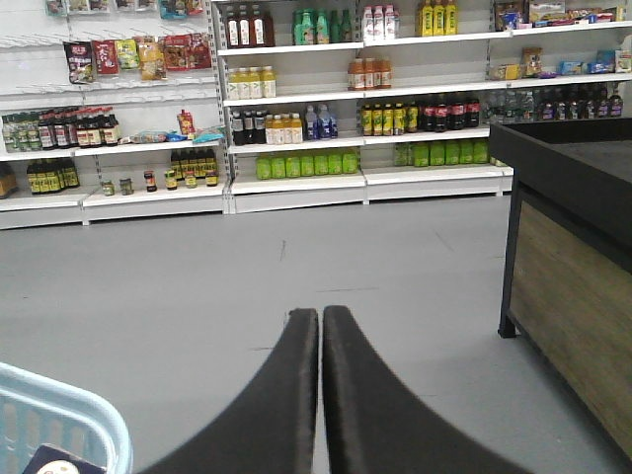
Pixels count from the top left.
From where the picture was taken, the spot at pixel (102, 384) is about 1.65 metres away.
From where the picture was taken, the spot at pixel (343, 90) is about 3.35 metres away.
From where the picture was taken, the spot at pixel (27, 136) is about 3.19 metres away.
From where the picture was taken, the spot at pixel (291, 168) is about 3.35 metres away.
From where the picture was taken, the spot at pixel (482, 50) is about 3.32 metres away.
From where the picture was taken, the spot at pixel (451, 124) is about 3.28 metres away.
